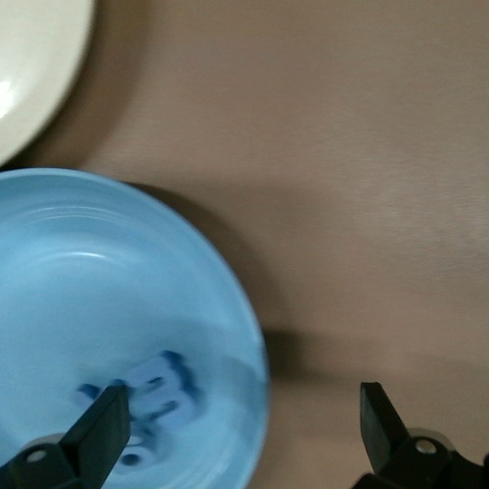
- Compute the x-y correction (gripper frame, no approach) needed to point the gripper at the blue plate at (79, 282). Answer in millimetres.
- 85 millimetres left; 37 millimetres up
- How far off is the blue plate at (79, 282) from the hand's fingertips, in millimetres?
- 101 millimetres
